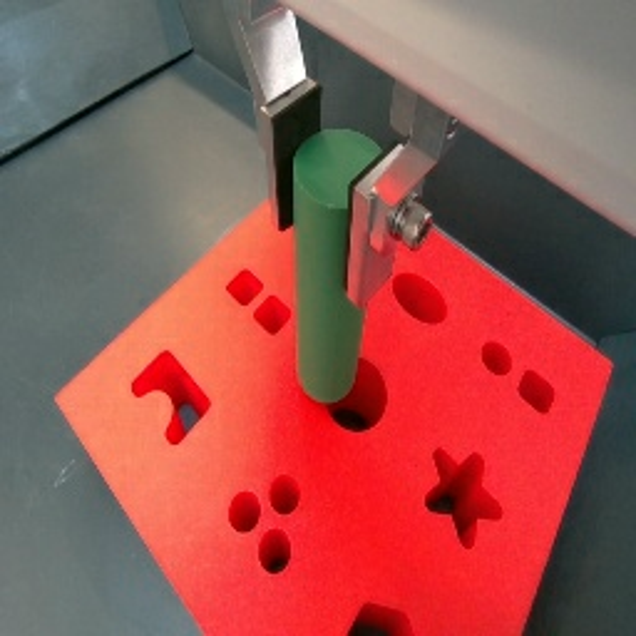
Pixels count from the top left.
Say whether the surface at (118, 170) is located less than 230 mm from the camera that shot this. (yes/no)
No
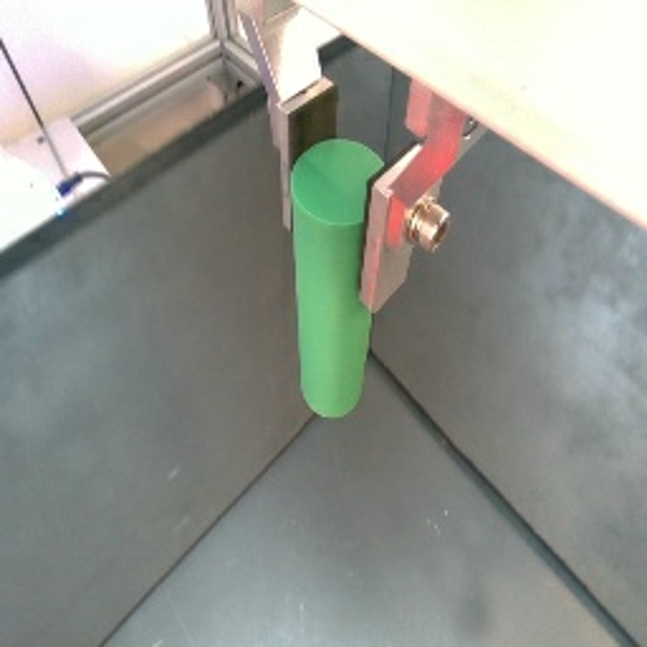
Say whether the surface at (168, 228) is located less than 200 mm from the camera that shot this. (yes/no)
No
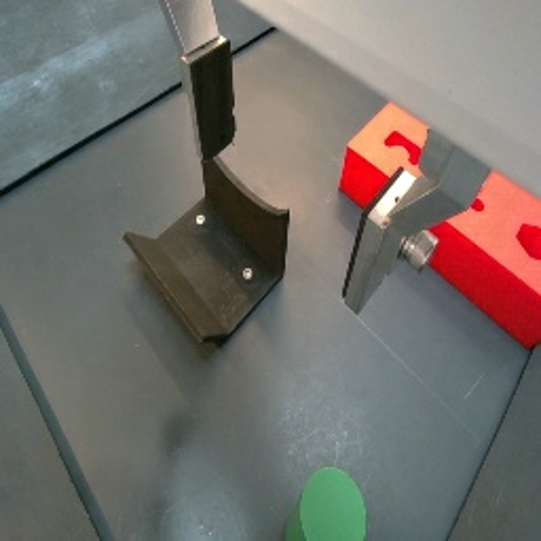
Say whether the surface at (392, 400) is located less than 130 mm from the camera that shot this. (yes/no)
No
